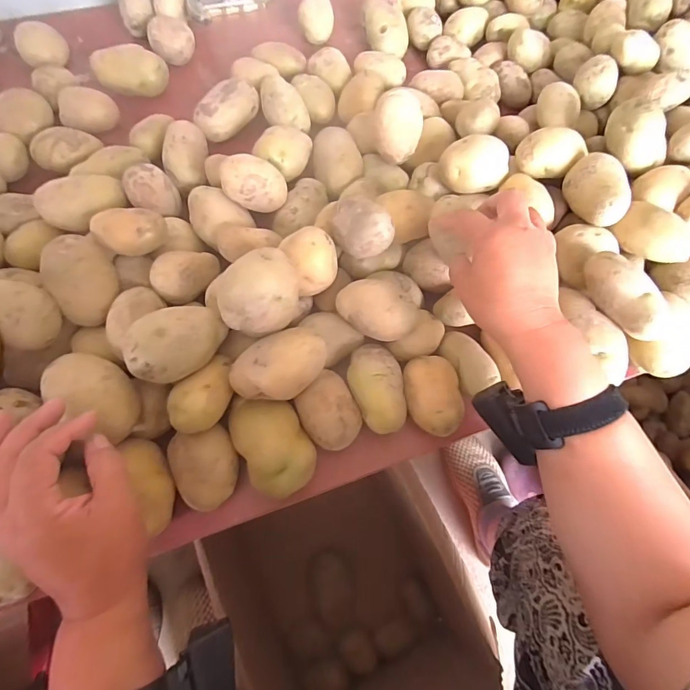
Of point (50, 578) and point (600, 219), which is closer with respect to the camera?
point (50, 578)

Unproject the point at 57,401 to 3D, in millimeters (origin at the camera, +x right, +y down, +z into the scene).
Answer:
(-204, 40, 290)

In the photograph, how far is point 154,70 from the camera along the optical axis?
0.515 metres

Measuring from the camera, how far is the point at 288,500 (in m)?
0.391

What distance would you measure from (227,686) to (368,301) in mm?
310

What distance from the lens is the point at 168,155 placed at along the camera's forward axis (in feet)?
1.478

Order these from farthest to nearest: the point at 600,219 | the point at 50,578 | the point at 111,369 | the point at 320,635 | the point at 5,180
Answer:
1. the point at 320,635
2. the point at 5,180
3. the point at 600,219
4. the point at 111,369
5. the point at 50,578

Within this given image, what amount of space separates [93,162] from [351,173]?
291 mm

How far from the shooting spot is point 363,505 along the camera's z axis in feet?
2.446

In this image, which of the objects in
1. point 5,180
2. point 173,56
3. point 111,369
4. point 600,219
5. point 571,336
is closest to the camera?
point 571,336

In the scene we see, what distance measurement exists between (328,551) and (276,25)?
88.0 cm

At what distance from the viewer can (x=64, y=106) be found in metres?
0.490

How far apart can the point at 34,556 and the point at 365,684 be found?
0.595 meters

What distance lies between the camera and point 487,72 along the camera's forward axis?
1.796 ft

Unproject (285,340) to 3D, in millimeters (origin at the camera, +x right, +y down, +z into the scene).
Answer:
(-51, -4, 351)

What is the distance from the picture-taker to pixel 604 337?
36.7 centimetres

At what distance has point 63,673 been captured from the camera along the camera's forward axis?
0.246 meters

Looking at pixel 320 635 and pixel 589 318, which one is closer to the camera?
pixel 589 318

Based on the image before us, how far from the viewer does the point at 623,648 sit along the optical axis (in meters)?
0.267

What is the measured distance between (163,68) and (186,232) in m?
0.268

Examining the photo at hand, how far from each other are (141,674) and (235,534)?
17.72 inches

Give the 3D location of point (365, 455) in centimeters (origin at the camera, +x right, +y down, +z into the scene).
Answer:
(2.1, 11.0, 40.9)
